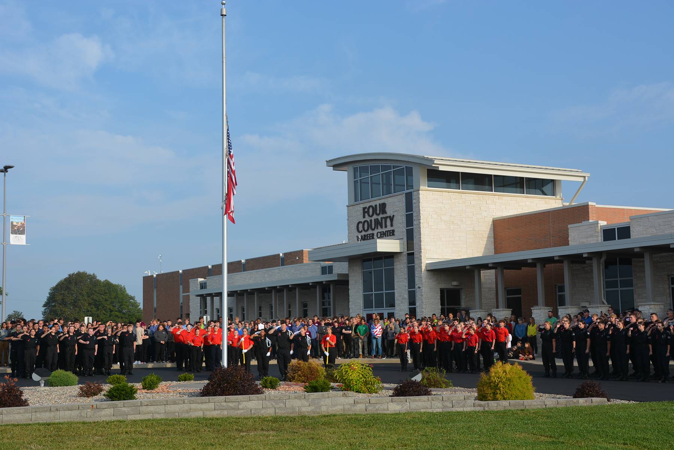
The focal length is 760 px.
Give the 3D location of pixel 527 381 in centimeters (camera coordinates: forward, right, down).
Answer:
(1384, 348, 285)

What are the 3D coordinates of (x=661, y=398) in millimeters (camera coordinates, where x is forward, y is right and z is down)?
(14492, 6204, 3322)

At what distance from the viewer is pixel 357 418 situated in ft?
40.4

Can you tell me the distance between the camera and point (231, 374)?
45.6 ft

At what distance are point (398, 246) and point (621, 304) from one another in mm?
10822

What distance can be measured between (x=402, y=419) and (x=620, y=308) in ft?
69.9

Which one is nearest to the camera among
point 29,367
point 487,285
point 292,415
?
point 292,415

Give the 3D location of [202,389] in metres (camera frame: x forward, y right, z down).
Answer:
(14.11, -2.51, 3.06)

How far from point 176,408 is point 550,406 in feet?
21.2

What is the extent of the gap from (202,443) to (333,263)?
35575 mm

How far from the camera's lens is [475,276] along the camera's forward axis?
34.2 m

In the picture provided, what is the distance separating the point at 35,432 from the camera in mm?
10984

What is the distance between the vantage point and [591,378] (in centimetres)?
1967

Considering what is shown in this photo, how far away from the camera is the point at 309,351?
29.6m

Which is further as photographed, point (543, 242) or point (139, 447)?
point (543, 242)

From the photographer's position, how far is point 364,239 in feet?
132

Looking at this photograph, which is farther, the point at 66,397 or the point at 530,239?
the point at 530,239

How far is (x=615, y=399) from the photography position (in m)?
14.4

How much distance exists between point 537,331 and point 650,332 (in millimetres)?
9126

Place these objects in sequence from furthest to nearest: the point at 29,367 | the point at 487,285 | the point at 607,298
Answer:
the point at 487,285 > the point at 607,298 > the point at 29,367

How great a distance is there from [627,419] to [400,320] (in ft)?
73.5

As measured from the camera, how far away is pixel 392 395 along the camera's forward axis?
1432 centimetres

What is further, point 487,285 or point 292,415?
point 487,285
